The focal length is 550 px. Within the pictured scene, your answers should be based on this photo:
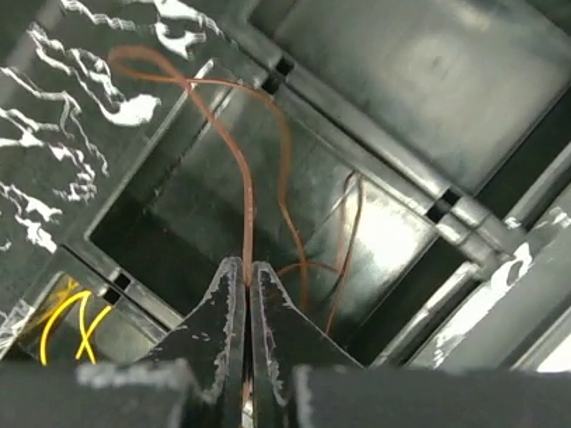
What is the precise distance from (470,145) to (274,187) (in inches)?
4.36

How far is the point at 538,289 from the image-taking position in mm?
328

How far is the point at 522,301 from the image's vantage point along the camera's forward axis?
32.9cm

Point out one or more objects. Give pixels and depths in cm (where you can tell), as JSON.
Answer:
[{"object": "black bin", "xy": [263, 211], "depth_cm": 31.8}, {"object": "brown cable", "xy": [249, 176]}]

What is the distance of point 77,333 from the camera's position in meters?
0.334

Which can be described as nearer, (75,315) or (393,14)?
(393,14)

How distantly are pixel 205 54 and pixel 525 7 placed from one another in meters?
0.177

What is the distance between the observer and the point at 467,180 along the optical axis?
0.309 meters

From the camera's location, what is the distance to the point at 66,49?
31.3 centimetres

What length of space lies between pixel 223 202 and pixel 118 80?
94 millimetres

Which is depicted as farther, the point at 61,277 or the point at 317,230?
the point at 317,230

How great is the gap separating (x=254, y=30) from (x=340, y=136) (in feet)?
0.188

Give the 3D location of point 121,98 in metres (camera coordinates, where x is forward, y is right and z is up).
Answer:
(0.315, -0.096, 0.067)

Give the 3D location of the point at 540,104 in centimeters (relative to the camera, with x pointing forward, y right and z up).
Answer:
(30.2, 13.7, 5.9)

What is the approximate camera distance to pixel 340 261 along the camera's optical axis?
1.053ft

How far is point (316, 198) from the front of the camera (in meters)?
0.316

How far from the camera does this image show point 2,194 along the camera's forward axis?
32.9 cm

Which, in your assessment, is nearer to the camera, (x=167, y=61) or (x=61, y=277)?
(x=61, y=277)
